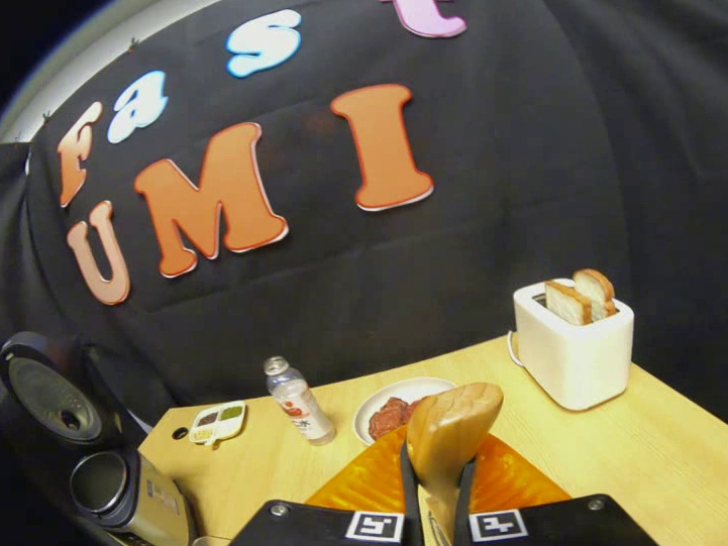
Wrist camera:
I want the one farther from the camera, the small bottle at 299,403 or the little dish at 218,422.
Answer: little dish
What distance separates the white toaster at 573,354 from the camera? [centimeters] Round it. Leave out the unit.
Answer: 32
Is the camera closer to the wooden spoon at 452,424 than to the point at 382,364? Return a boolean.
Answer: true
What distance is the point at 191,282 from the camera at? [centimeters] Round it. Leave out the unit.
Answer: 72
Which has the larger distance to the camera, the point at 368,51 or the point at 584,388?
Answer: point at 368,51
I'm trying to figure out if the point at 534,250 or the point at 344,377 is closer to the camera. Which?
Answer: point at 534,250
